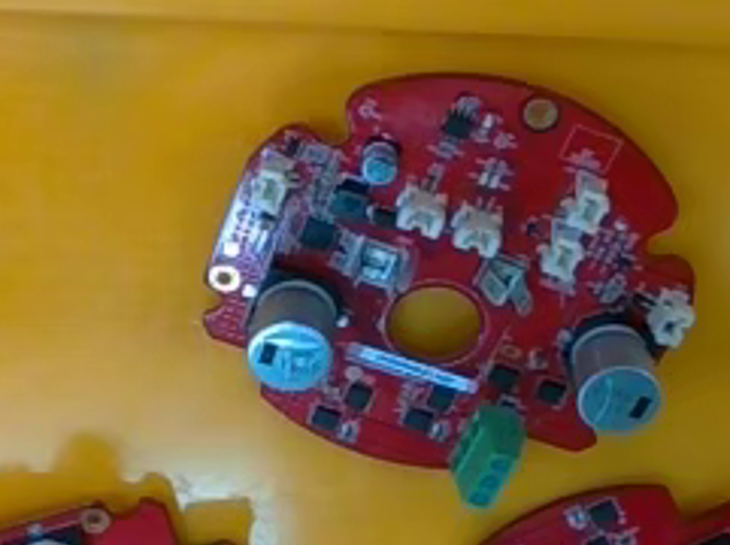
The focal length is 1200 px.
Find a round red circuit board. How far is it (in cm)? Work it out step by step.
Location: (558, 219)
Opposite edges: (210, 270), (689, 270)
Size in the image = 689 - 210 = 479 px
Real size ≈ 9.3 cm
Distance = focal length * real size / size in the image = 1200 * 9.3 / 479 = 23.3 cm
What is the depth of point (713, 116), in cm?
23.0
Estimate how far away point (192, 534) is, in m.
0.262
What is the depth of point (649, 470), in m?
0.261
